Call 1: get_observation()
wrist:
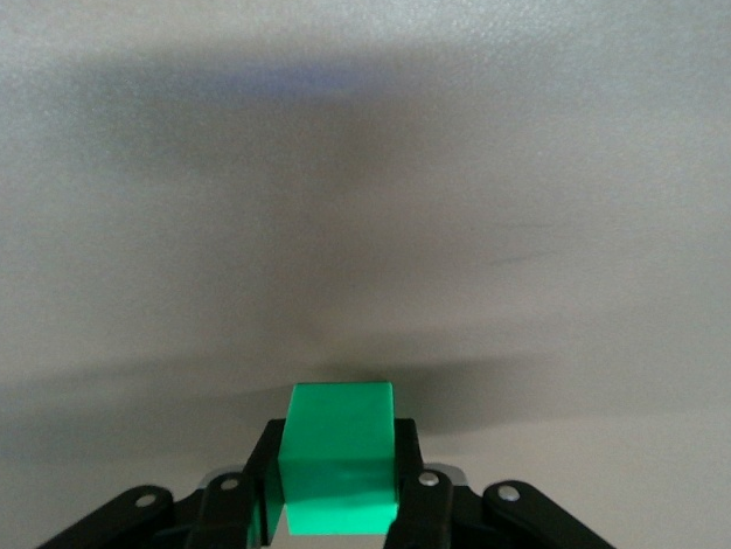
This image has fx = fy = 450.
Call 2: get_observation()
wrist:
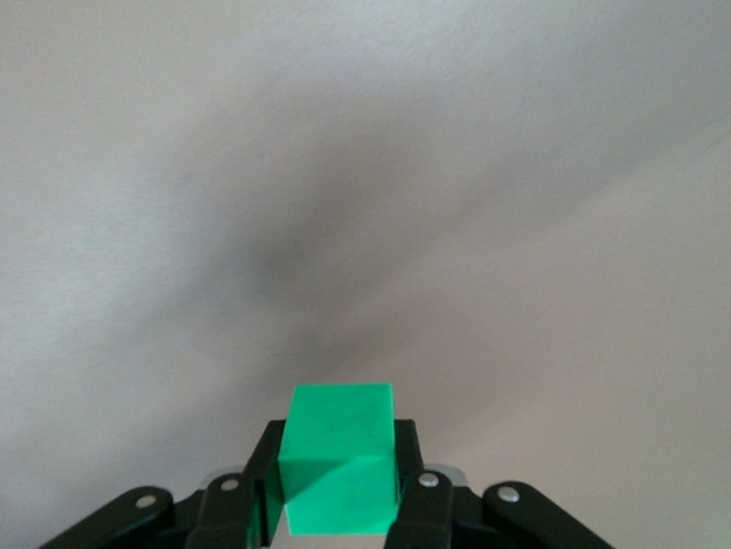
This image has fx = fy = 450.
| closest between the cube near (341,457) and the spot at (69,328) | The cube near (341,457) |
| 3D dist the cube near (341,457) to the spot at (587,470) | 29.3 centimetres |
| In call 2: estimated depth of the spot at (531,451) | 33.4 centimetres |
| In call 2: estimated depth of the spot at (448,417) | 32.1 centimetres |
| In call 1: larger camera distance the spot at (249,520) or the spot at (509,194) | The spot at (509,194) |
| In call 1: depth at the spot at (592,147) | 12.6 centimetres |
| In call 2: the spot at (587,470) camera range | 34.1 centimetres |
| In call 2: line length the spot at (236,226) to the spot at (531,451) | 26.6 centimetres |
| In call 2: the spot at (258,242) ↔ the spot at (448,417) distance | 18.1 centimetres |
